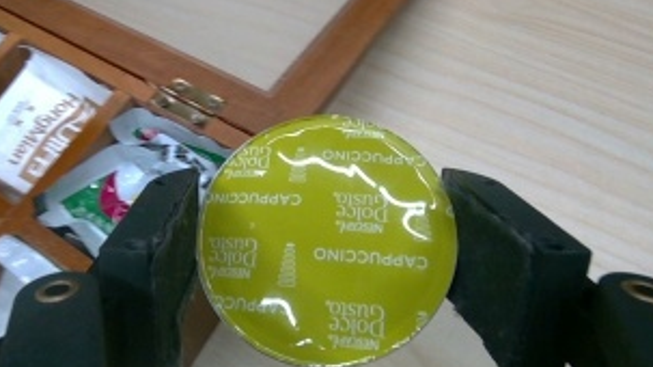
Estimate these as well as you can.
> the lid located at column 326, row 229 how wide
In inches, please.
Close to 1.8 in.
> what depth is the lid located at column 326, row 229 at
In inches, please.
About 3.2 in.
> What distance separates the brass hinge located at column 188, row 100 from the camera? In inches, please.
Depth: 6.8 in.
